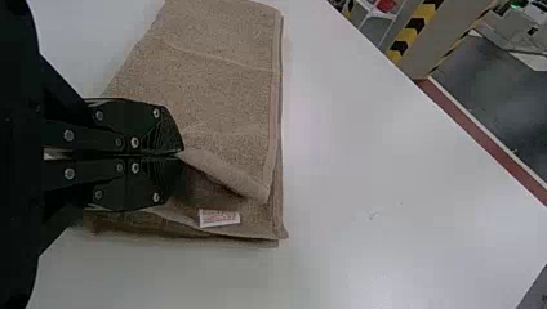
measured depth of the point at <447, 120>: 0.495 metres.
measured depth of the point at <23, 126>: 0.093 metres.
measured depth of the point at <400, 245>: 0.278 metres.
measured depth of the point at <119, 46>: 0.314 metres.
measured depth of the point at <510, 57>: 4.808 metres.
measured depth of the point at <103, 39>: 0.313 metres.
